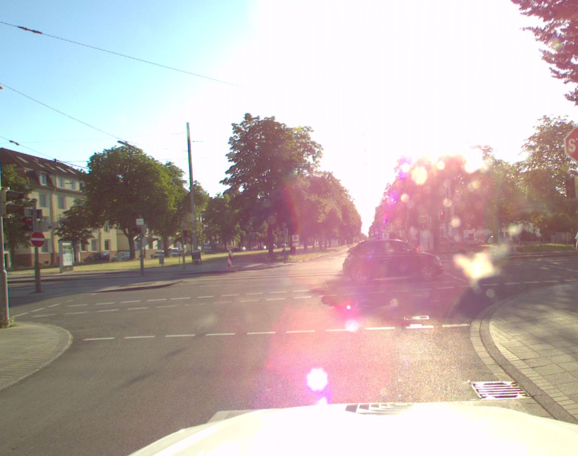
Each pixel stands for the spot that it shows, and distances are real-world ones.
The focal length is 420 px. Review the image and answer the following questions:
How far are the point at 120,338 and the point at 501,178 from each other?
107 feet

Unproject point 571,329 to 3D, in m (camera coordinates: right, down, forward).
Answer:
(4.21, 1.50, 5.52)

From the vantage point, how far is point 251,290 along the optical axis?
14.0 meters

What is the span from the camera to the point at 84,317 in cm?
1109

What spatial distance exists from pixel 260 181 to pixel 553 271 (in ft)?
92.3

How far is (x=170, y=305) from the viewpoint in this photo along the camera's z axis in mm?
12065

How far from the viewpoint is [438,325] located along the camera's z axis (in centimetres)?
710

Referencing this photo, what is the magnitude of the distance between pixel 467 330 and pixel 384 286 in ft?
20.9

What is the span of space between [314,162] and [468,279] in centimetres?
3832

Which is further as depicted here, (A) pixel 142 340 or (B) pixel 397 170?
(B) pixel 397 170

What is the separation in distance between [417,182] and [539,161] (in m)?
13.0

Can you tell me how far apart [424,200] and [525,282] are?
25.5 m

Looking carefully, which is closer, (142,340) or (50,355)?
(50,355)

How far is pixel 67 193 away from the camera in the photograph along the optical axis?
74.8 meters

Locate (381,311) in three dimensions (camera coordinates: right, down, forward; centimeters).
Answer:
(202, 178, 877)

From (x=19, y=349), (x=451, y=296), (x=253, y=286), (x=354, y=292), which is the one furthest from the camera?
(x=253, y=286)

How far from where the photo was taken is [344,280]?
13.8 meters

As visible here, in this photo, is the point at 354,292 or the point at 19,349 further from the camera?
the point at 354,292

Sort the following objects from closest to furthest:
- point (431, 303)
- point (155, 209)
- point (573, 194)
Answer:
point (431, 303), point (573, 194), point (155, 209)

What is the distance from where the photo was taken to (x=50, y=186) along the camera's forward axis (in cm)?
7145

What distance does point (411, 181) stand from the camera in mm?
44211

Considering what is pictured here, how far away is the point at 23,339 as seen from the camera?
26.8 ft

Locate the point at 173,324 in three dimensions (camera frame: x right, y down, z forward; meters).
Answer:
(-2.22, 1.93, 9.04)
